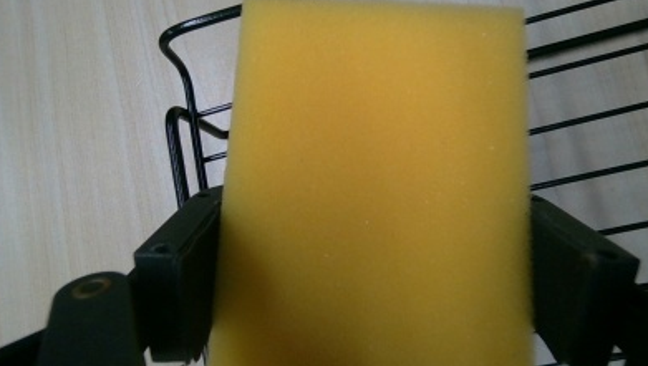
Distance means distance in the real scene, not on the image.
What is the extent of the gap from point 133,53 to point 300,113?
0.479ft

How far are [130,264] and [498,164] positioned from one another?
0.164 m

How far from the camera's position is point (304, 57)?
0.077 metres

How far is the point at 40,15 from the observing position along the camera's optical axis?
19.1 cm

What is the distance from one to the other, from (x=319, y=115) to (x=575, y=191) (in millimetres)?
120

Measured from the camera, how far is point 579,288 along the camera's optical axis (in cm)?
6.4

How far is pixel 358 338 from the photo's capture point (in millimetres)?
71

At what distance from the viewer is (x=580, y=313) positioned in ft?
0.209

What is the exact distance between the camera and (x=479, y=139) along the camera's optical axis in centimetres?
7.5

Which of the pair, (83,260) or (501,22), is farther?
(83,260)

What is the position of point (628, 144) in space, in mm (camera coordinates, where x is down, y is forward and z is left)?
(-15, 138, -119)

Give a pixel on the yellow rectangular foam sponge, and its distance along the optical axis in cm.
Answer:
[378,187], 7.4 cm

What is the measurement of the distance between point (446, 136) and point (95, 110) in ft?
0.582

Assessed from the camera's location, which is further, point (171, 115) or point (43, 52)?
point (43, 52)

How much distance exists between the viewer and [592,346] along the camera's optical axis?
65 mm

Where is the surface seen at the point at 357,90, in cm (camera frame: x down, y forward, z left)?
(-2.0, 7.6, -0.7)

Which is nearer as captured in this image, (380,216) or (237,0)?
(380,216)

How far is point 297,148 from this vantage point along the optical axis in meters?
0.075
